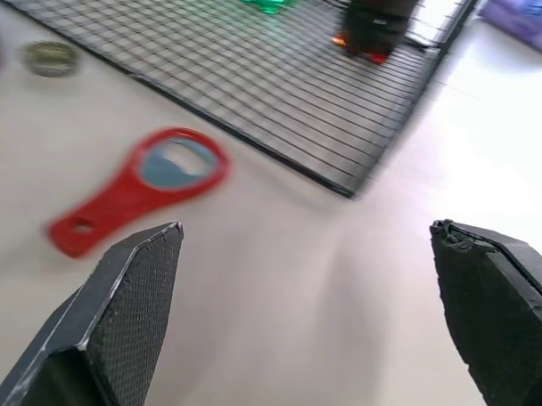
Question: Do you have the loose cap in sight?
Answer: yes

